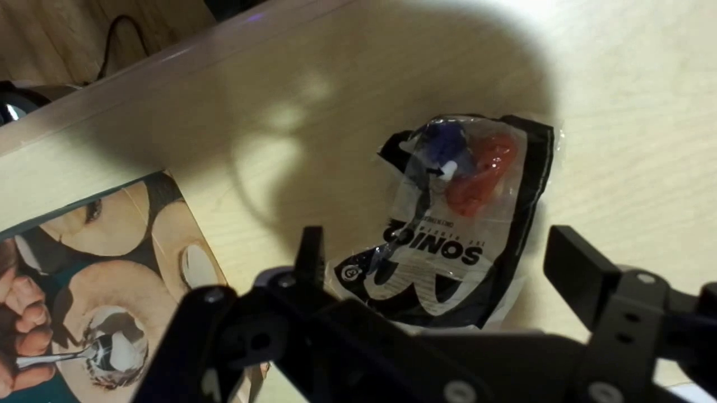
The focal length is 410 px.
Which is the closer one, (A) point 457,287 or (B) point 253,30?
(A) point 457,287

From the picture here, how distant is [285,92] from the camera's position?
305 mm

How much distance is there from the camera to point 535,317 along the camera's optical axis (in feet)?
1.090

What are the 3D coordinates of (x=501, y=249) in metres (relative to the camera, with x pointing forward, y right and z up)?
(0.263, 0.090, -0.030)

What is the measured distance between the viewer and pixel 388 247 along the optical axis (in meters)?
0.278

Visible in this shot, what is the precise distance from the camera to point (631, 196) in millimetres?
288

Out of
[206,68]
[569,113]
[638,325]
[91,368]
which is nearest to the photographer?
[638,325]

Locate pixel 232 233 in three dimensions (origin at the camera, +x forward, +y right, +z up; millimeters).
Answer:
(356, -112, -26)

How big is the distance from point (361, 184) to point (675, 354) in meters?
0.231

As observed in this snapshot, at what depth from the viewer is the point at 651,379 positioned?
72mm

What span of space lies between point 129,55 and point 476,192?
124.1 cm

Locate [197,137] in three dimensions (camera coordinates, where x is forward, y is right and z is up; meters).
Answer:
(0.330, -0.131, 0.052)

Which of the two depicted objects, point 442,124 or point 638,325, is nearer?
point 638,325

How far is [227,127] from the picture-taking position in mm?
323

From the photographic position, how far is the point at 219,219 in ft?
1.159

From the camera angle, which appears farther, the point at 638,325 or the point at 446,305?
the point at 446,305

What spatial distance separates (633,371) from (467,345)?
0.102 feet

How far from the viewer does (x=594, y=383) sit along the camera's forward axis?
7.1 cm

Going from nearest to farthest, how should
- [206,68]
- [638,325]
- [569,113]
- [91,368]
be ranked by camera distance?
[638,325], [91,368], [569,113], [206,68]

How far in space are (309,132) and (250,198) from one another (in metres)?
0.078

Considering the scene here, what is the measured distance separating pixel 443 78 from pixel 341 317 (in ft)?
0.751

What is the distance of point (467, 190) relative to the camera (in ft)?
0.877

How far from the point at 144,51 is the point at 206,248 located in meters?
1.043
